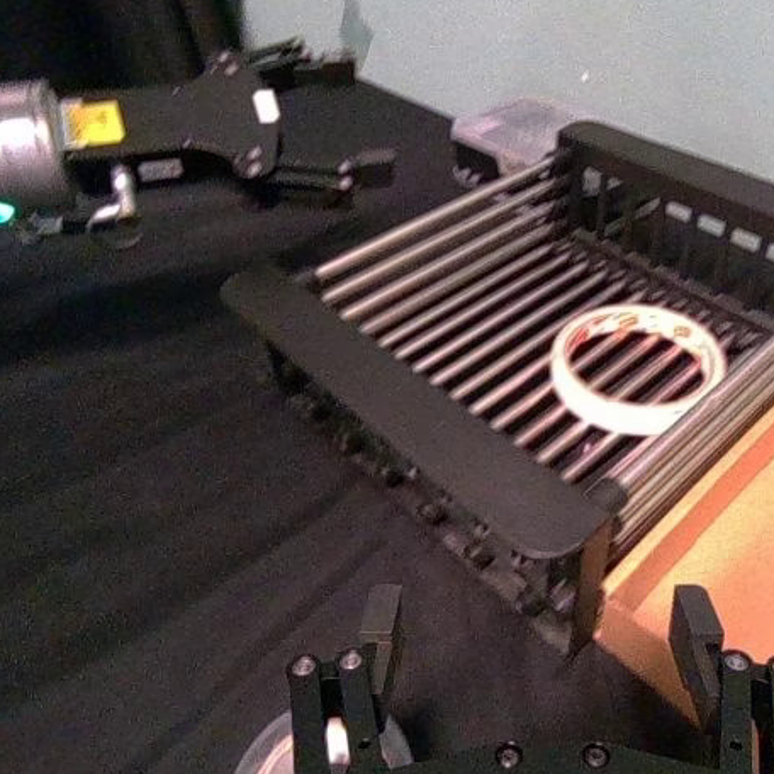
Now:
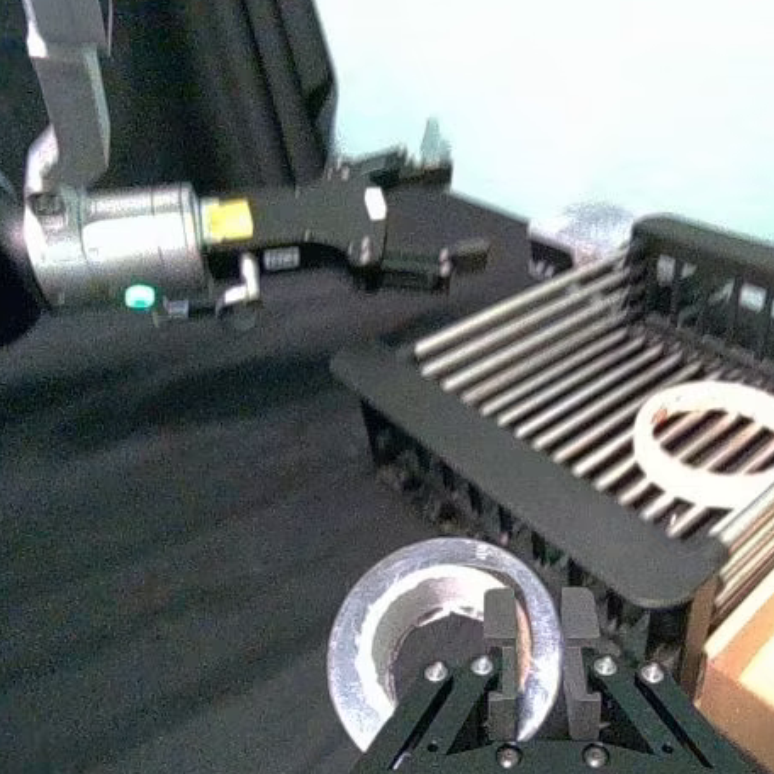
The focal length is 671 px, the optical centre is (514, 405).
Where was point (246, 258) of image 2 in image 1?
[118, 169]
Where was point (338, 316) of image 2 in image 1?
[246, 226]
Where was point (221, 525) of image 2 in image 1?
[118, 459]
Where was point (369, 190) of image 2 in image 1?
[258, 90]
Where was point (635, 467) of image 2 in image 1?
[549, 395]
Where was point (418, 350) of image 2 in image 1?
[320, 272]
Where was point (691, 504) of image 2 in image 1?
[606, 432]
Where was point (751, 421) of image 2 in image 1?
[671, 344]
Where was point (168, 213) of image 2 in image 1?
[18, 117]
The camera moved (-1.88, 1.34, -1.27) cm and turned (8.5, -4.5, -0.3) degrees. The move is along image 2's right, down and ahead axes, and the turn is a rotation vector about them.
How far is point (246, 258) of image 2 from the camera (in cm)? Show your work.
In image 1: (118, 169)
Lens distortion: small
With the camera's turn undone = (118, 169) rotated by (-8.5, 4.5, 0.3) degrees = (200, 281)
Shift in x = 200 − 246 = -46 px
Pixels from centre = 200 − 514 = -314 px
Depth = (focal length × move right − pixels from centre × move ahead) ÷ shift = (671 × (-1.88) − (-314) × (-1.27)) ÷ (-46) = (-1261.48 − 398.78) ÷ (-46) = -1660.26 ÷ (-46) = 36.1 cm
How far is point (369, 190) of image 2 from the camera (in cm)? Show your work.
In image 1: (258, 90)
Lens distortion: small
With the camera's turn undone = (258, 90) rotated by (-8.5, 4.5, 0.3) degrees = (330, 209)
Shift in x = 330 − 369 = -39 px
Pixels from centre = 330 − 514 = -184 px
Depth = (focal length × move right − pixels from centre × move ahead) ÷ shift = (671 × (-1.88) − (-184) × (-1.27)) ÷ (-39) = (-1261.48 − 233.68) ÷ (-39) = -1495.16 ÷ (-39) = 38.3 cm
